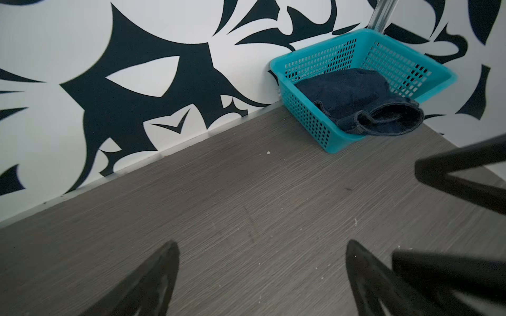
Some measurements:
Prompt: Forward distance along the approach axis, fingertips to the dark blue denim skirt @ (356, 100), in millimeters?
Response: 361 millimeters

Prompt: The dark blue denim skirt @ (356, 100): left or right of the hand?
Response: right

